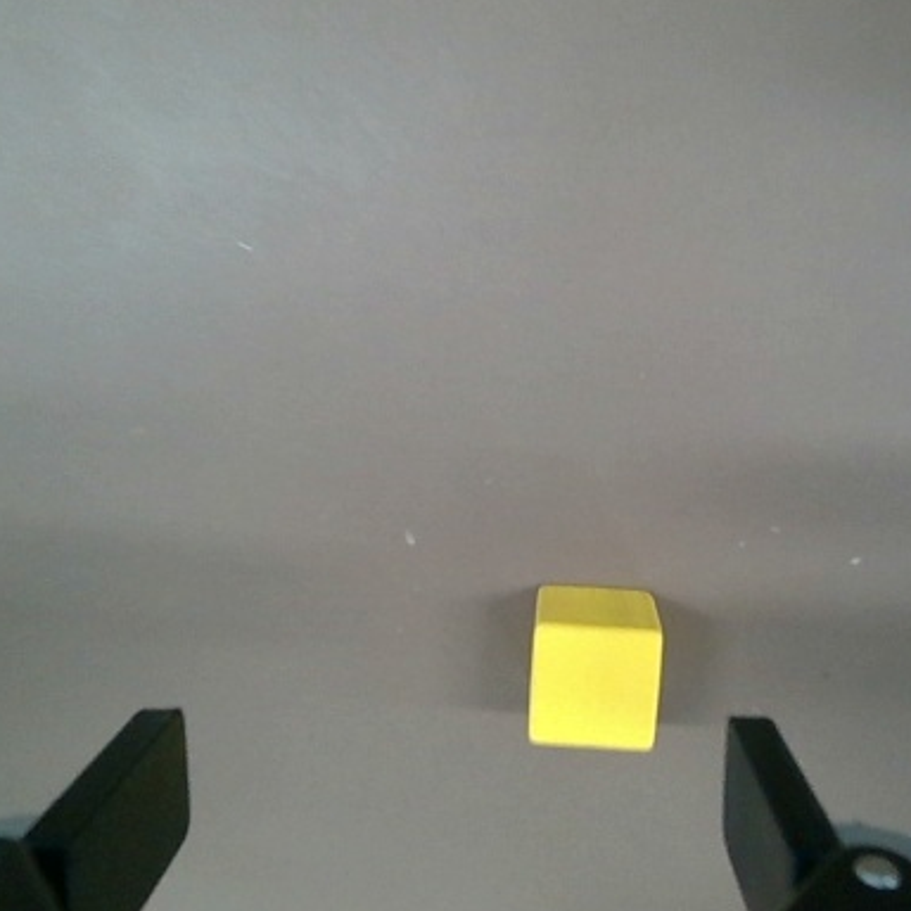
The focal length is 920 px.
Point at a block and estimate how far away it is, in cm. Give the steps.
Position in the image: (596, 655)
Opposite edges: (591, 745), (600, 589)
Apparent size = sqrt((600 - 591)^2 + (745 - 589)^2) = 156 px
Real size ≈ 6.2 cm
Distance from the camera = focal length * real size / apparent size = 920 * 6.2 / 156 = 36.6 cm
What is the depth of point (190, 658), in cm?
41.7
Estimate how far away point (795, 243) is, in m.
0.369
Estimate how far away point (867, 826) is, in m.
0.404
